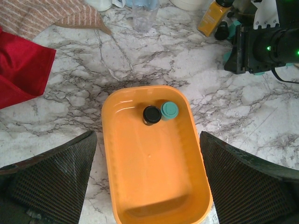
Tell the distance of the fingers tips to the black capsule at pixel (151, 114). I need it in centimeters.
~19.9 centimeters
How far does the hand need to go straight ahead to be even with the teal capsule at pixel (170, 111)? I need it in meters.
~0.149 meters
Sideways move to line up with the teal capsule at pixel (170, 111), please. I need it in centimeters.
4.7 centimeters right
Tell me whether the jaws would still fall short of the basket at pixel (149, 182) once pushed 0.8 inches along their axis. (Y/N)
Y
